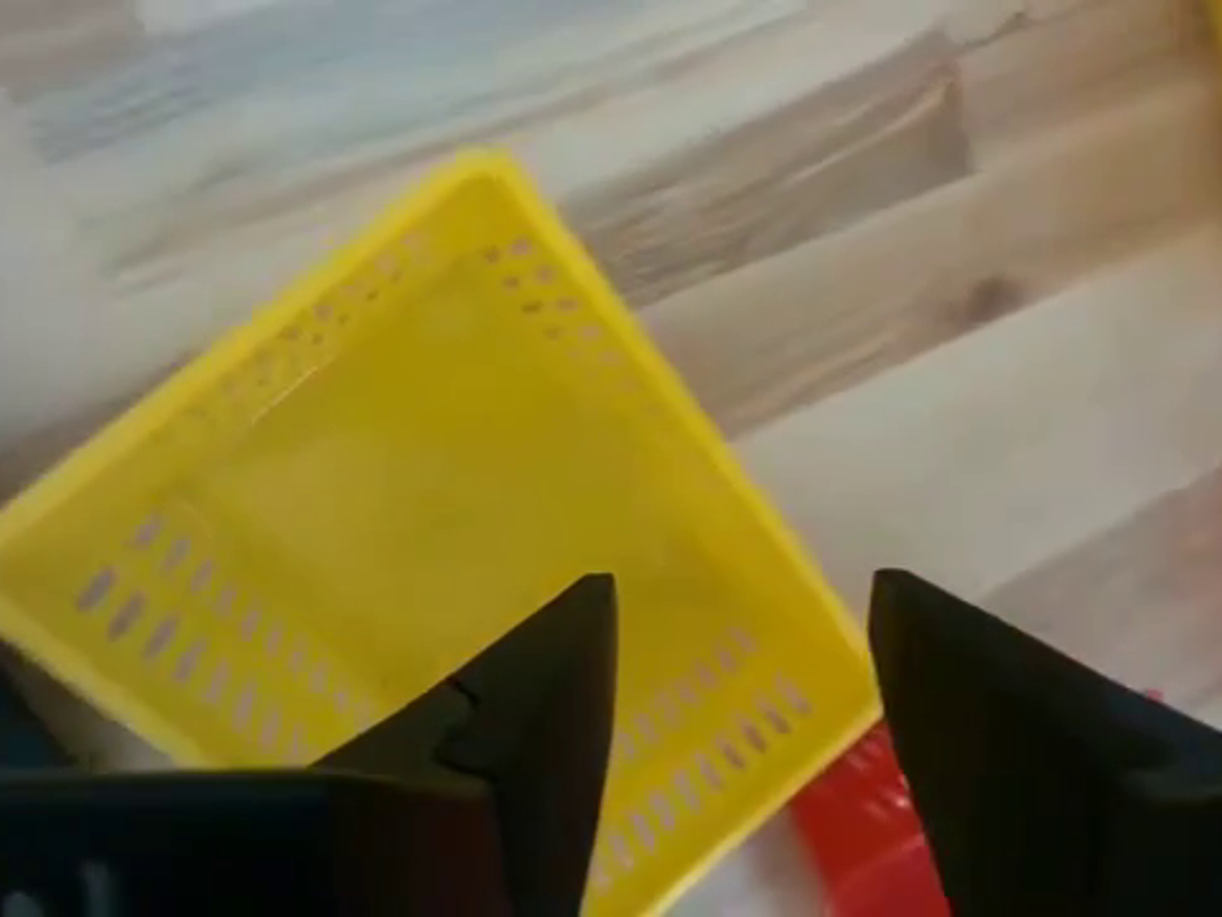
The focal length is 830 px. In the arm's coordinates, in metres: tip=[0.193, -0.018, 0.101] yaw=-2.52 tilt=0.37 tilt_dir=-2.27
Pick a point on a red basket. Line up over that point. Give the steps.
Red basket: pixel (854, 806)
Going straight down, the gripper lands at: (558, 440)
Gap right in the picture: about 0.083 m
Gap up in the picture: about -0.116 m
Picture right, in the arm's axes = (cos(yaw), sin(yaw)) = (cos(-2.52), sin(-2.52)) = (-0.813, -0.582)
Picture up, in the arm's axes = (-sin(yaw), cos(yaw)) = (0.582, -0.813)
Move = gap right * picture right + gap up * picture up = 0.083 * (-0.813, -0.582) + (-0.116) * (0.582, -0.813) = (-0.135, 0.046) m
New position = tip + move = (0.193, -0.018) + (-0.135, 0.046) = (0.058, 0.028) m
Distance to move = sqrt((-0.135)^2 + 0.046^2) = 0.143 m
Lined up before moving (within 0.02 m)? 0.143 >= 0.02, so no
